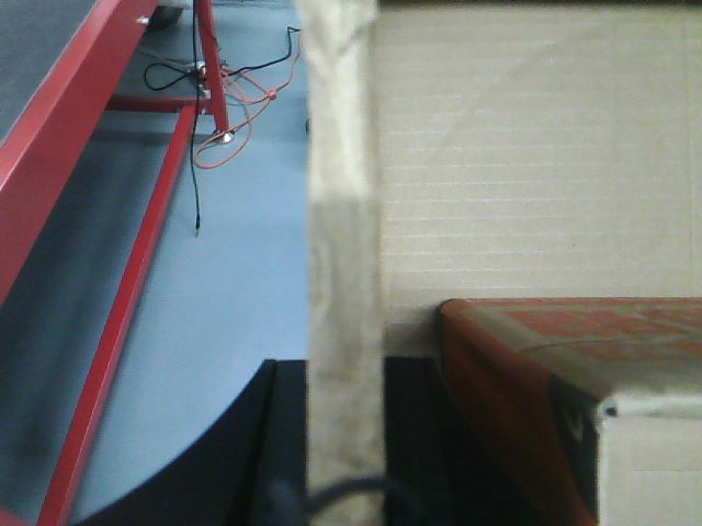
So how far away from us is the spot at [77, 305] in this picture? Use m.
Approximately 1.109 m.

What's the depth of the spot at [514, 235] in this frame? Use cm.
Approximately 25.2 cm.

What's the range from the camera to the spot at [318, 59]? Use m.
Approximately 0.076 m.

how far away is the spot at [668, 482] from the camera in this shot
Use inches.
Approximately 4.6 in.

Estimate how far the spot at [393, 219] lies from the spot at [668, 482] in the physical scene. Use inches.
Approximately 6.1 in.

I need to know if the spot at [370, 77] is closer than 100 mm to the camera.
Yes.

